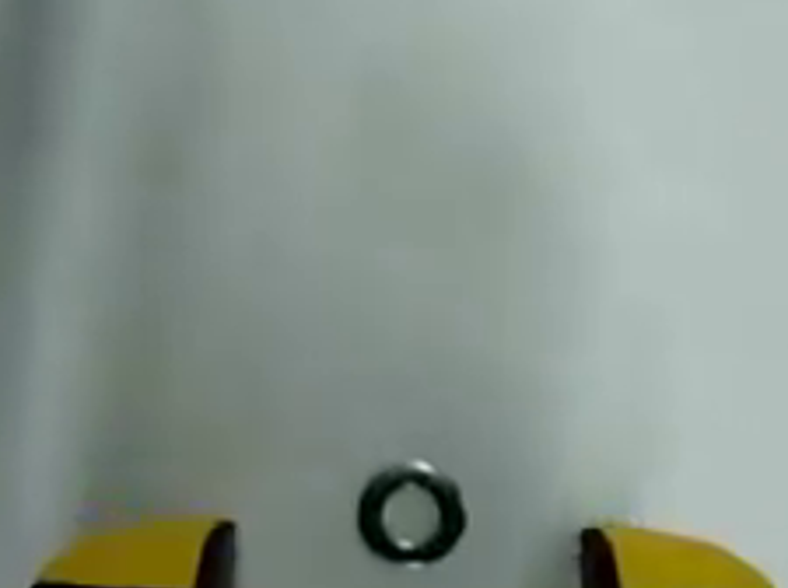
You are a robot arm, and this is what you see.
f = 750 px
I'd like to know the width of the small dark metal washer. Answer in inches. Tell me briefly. Roughly 0.7 inches.
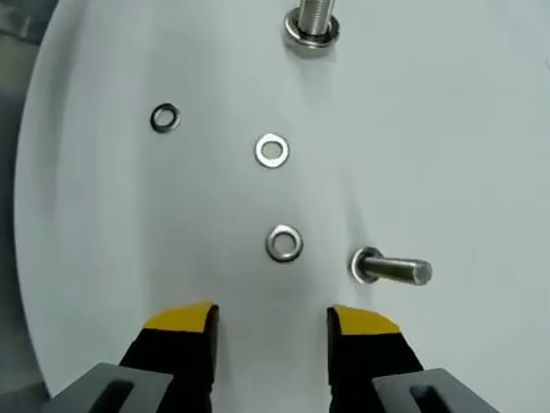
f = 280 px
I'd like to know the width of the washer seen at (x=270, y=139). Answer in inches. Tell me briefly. Roughly 0.7 inches.
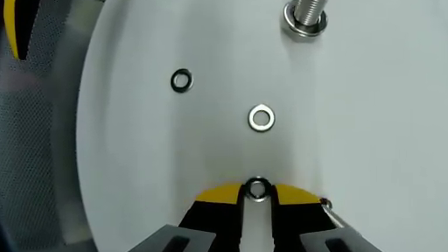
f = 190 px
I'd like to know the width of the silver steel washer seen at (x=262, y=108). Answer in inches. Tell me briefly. Roughly 0.7 inches.
